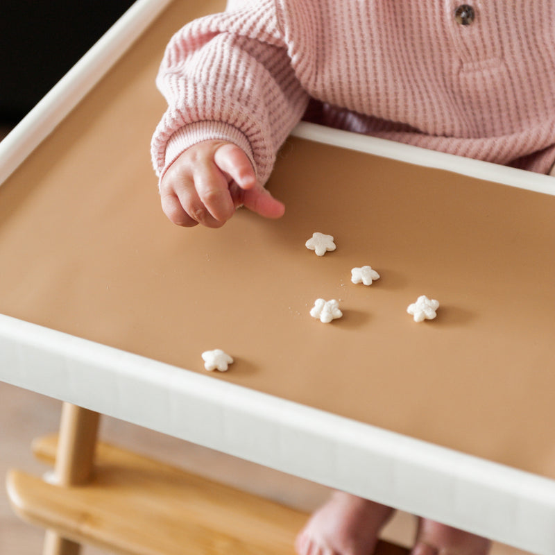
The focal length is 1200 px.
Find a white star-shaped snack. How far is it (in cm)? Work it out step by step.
Pixel: (423, 309)
Opposite edges: (408, 313), (438, 304)
Apparent size = √((438 − 408)² + (313 − 304)²) = 31 px
True size ≈ 1.7 cm
Distance = focal length × true size ÷ apparent size = 1200 × 1.7 ÷ 31 = 65.8 cm
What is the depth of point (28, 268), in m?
0.678
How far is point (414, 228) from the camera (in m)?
0.712
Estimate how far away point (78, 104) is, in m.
0.803
